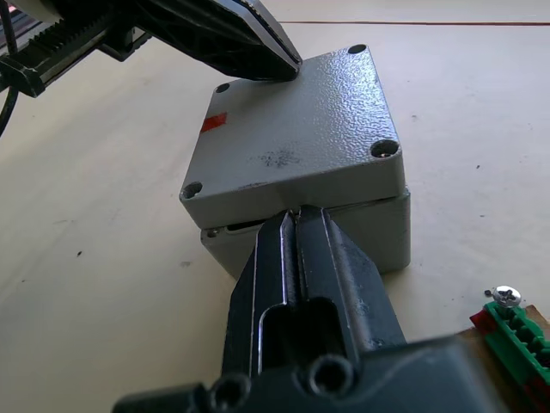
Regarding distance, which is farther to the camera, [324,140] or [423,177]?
[423,177]

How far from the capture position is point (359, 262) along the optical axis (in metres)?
0.073

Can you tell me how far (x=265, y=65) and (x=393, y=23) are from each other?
0.623 ft

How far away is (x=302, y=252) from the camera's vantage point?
0.078m

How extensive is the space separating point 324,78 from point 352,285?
9.2 centimetres

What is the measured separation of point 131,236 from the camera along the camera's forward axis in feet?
0.696

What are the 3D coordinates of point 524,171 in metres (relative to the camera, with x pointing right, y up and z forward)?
(0.115, 0.015, 0.152)

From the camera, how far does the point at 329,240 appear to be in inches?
3.18

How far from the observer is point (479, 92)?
19.3 cm

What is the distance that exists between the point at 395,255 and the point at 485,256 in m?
0.037

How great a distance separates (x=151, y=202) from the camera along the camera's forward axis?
0.741 feet

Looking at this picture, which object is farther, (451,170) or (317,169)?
(451,170)

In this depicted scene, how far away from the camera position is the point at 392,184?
0.316ft

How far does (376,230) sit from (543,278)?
2.64 inches

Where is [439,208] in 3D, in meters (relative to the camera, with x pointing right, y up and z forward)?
(0.073, -0.002, 0.147)

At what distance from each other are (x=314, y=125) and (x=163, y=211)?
5.42 inches

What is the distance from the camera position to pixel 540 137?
16.3 centimetres

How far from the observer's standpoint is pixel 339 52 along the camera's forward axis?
14.2cm

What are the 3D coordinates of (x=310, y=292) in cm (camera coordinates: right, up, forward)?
(0.7, -1.7, 6.4)

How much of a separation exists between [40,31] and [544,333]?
20.5 centimetres
